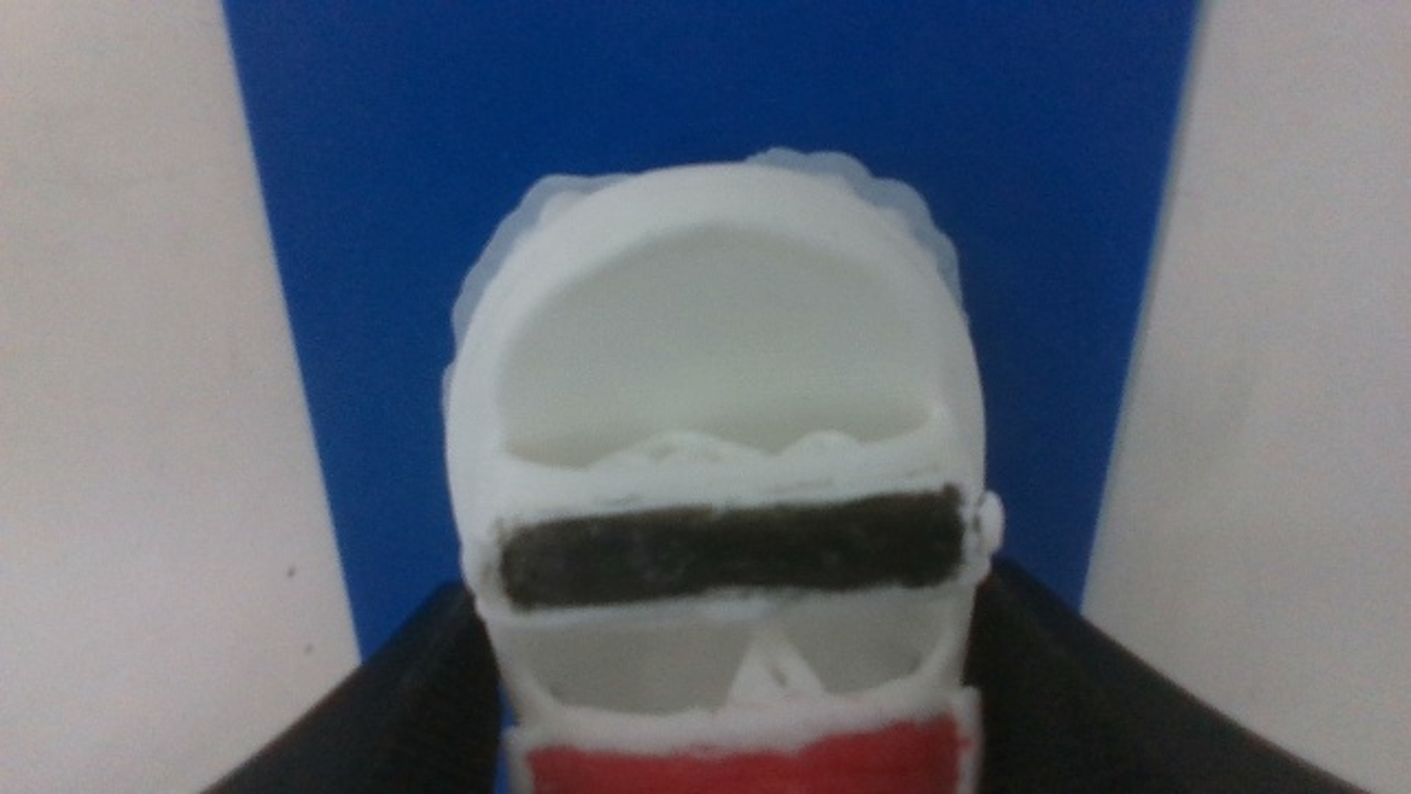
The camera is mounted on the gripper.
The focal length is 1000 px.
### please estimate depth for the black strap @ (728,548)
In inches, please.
approximately 3.6 inches

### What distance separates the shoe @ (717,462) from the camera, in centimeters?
approximately 9.4 centimeters

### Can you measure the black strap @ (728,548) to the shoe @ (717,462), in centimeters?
approximately 0.8 centimeters

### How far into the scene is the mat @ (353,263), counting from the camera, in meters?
approximately 0.115 meters

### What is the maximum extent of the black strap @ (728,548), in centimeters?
approximately 4.3 centimeters

